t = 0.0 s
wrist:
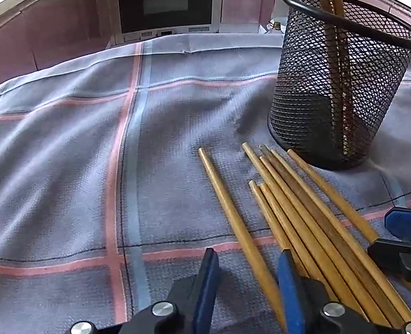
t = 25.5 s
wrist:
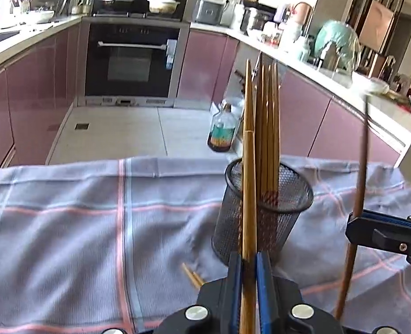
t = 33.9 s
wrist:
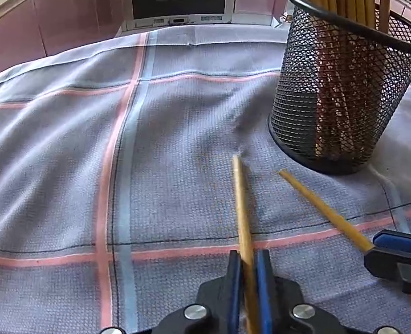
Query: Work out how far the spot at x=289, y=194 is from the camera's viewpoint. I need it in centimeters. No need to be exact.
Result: Roughly 15 centimetres from the viewpoint.
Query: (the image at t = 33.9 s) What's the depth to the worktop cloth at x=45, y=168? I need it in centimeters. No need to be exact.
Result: Looks like 16 centimetres.
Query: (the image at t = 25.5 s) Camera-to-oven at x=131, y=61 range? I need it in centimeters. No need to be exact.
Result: Roughly 215 centimetres from the viewpoint.
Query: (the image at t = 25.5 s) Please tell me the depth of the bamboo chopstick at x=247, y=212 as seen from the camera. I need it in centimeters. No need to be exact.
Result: Maybe 14 centimetres.
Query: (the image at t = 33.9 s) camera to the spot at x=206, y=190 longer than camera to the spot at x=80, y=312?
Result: Yes
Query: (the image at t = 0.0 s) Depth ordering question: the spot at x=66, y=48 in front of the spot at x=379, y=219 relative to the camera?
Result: No
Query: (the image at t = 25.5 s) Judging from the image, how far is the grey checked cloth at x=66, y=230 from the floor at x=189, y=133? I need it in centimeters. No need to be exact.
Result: Just about 190 centimetres.
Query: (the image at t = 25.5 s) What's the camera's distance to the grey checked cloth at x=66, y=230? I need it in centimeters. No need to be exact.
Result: 27 centimetres.
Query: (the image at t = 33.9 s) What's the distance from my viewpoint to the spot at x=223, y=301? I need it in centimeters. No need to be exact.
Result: Estimated at 8 centimetres.
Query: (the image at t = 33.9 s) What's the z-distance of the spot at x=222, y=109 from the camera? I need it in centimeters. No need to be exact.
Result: About 19 centimetres from the camera.
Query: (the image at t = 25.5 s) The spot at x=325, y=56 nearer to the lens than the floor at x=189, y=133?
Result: Yes
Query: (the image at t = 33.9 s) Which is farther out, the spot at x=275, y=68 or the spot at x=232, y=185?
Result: The spot at x=275, y=68 is further away.
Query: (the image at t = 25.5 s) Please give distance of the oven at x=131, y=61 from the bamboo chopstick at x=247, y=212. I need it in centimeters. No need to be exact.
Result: About 231 centimetres apart.
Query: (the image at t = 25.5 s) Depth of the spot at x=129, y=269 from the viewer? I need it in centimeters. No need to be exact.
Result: Roughly 25 centimetres from the viewpoint.
